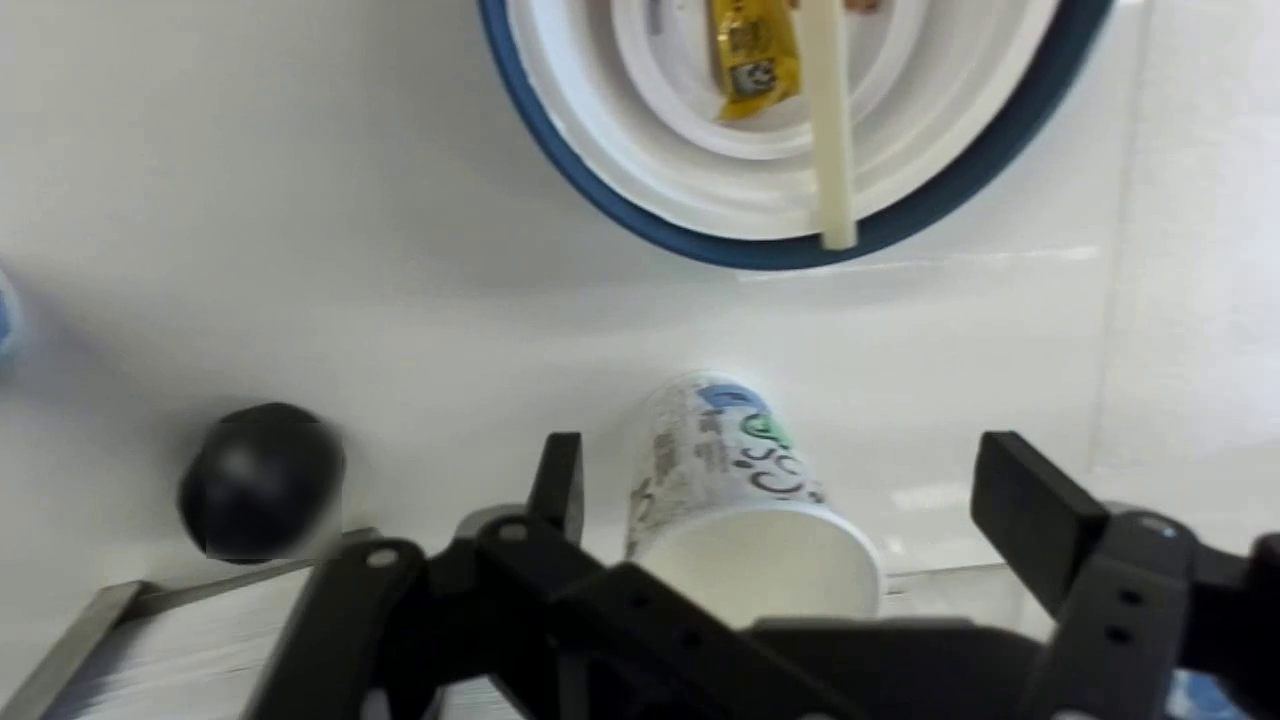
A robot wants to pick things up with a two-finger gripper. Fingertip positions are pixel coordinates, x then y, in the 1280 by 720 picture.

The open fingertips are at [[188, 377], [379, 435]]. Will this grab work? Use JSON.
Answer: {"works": false, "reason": "slips"}

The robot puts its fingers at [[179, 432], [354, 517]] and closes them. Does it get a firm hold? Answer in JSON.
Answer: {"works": true}

